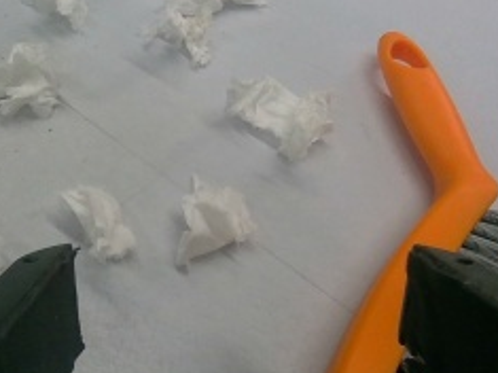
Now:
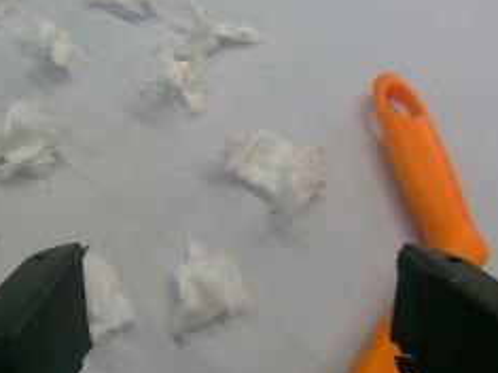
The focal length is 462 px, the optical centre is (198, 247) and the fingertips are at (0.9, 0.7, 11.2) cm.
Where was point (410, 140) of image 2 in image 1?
[416, 89]
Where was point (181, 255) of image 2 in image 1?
[185, 191]
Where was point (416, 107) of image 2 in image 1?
[422, 60]
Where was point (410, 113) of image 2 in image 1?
[415, 65]
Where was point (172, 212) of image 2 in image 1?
[177, 152]
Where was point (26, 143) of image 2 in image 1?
[28, 80]
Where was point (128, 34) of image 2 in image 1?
out of view
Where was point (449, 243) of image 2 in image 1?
[458, 181]
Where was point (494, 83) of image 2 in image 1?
out of view
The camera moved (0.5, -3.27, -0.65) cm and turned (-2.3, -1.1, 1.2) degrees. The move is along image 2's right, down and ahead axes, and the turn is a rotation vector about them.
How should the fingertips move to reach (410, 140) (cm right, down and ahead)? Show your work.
Same point in image 1: (416, 89)
Lens distortion: small
With the camera's turn undone = (416, 89) rotated by (2.3, 1.1, -1.2) degrees = (427, 62)
Shift in y = 62 - 140 = -78 px
Pixels from centre = 62 - 247 = -185 px
Depth = (focal length * move down - pixels from centre * move ahead) / shift = (462 * (-3.27) - (-185) * (-0.65)) / (-78) = (-1510.74 - 120.25) / (-78) = -1630.99 / (-78) = 20.9 cm
Right of the camera = (x - centre x) * depth / focal length = (410 - 198) * 20.9 / 462 = 9.6 cm
Down from the camera = (y - centre y) * depth / focal length = (140 - 247) * 20.9 / 462 = -4.8 cm
Offset = (right, down, depth) - fingertips = (9.6, -4.8, 20.9) - (0.9, 0.7, 11.2) = (8.7, -5.5, 9.7) cm
Between the fingers? no
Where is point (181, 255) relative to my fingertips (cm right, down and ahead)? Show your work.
Same point in image 1: (185, 191)
Lens distortion: small
With the camera's turn undone = (185, 191) rotated by (2.3, 1.1, -1.2) degrees = (192, 172)
Shift in y = 172 - 255 = -83 px
Pixels from centre = 172 - 247 = -75 px
Depth = (focal length * move down - pixels from centre * move ahead) / shift = (462 * (-3.27) - (-75) * (-0.65)) / (-83) = (-1510.74 - 48.75) / (-83) = -1559.49 / (-83) = 18.8 cm
Right of the camera = (x - centre x) * depth / focal length = (181 - 198) * 18.8 / 462 = -0.7 cm
Down from the camera = (y - centre y) * depth / focal length = (255 - 247) * 18.8 / 462 = 0.3 cm
Offset = (right, down, depth) - fingertips = (-0.7, 0.3, 18.8) - (0.9, 0.7, 11.2) = (-1.6, -0.4, 7.6) cm
Between the fingers? no
